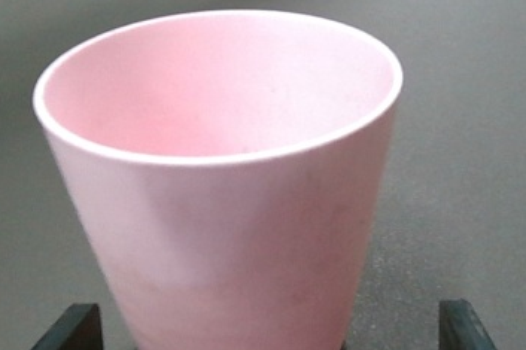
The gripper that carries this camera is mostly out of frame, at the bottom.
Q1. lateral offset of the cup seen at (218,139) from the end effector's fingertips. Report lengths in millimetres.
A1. Left by 15mm.

